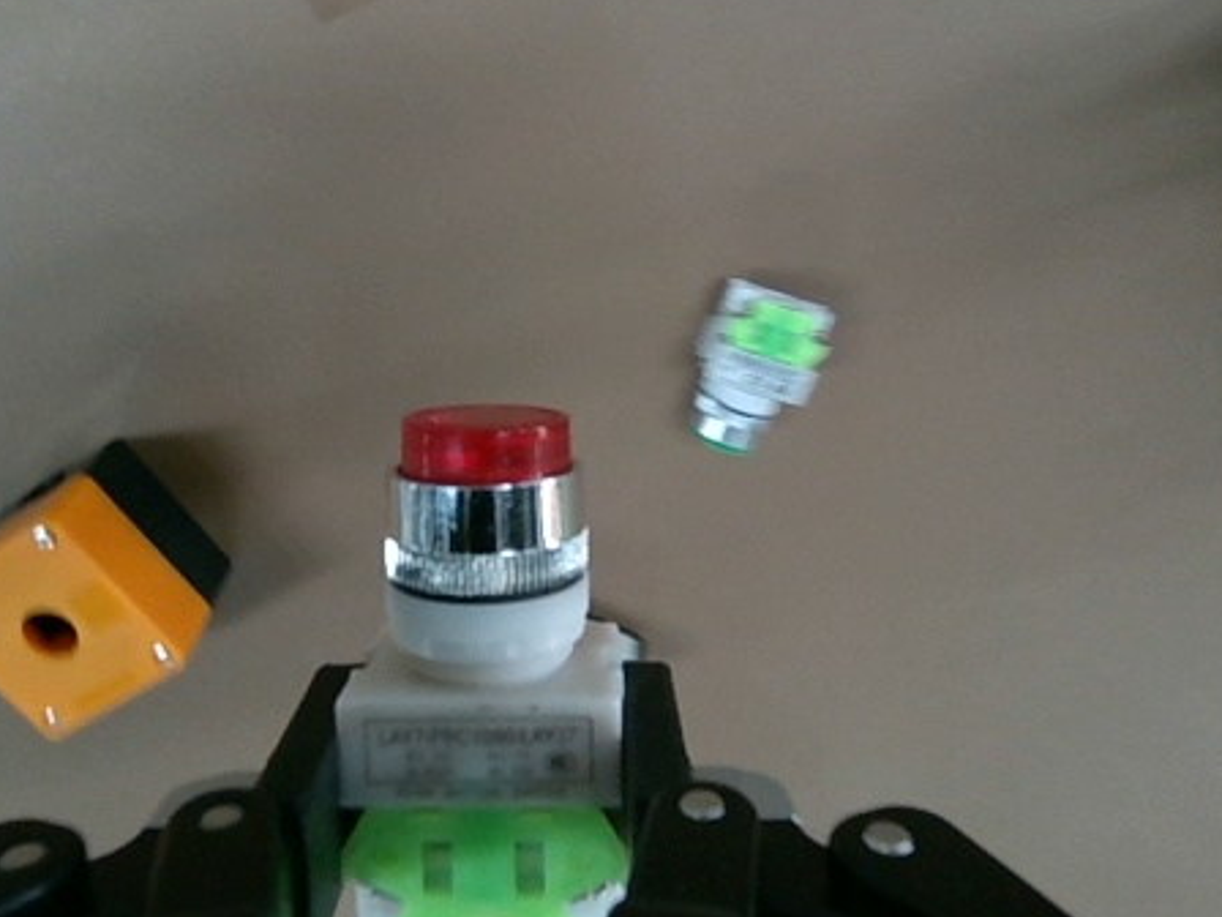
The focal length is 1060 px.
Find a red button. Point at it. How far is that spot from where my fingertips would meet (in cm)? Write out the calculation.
Where the fingertips would meet: pixel (493, 722), depth ≈ 16.4 cm
Red button: pixel (451, 446), depth ≈ 15.3 cm
Forward = object depth - fingertip depth = 15.3 - 16.4 = -1.1 cm
Right of the fingertips ≈ -0.5 cm
Down from the fingertips ≈ -4.4 cm
Total distance = sqrt(forward^2 + right^2 + down^2) = sqrt((-1.1)^2 + (-0.5)^2 + (-4.4)^2) = 4.6 cm
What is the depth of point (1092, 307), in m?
0.408
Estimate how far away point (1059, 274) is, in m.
0.403
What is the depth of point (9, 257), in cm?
40.5
